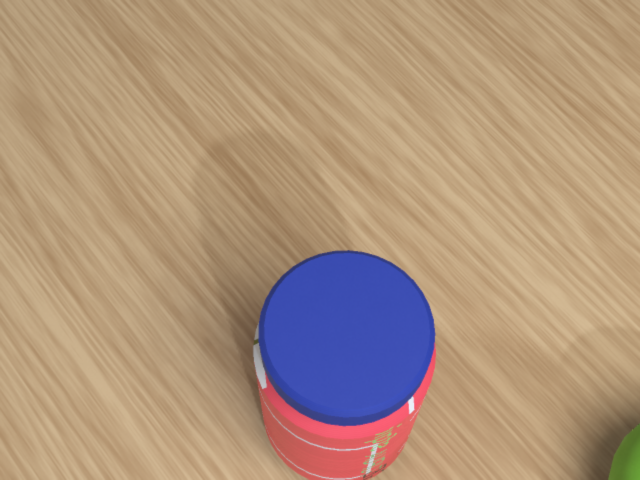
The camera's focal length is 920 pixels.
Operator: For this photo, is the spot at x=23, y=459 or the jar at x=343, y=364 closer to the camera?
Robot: jar at x=343, y=364
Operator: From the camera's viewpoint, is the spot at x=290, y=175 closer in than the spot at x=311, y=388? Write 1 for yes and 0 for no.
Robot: 0
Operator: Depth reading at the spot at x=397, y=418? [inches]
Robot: 11.9
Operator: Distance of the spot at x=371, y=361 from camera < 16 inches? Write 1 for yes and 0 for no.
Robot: 1
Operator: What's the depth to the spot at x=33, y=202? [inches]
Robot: 17.0
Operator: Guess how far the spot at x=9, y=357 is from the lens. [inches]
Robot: 15.7
